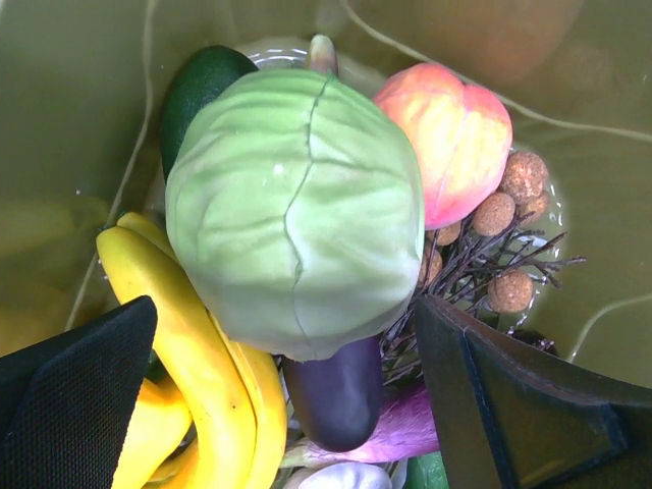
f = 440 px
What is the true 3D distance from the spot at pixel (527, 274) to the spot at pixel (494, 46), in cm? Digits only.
11.5

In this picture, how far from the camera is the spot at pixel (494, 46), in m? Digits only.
0.180

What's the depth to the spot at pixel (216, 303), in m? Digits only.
0.142

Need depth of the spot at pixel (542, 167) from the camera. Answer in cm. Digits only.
22.2

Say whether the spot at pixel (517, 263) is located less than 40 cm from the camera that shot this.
yep

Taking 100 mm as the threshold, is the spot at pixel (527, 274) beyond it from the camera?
yep

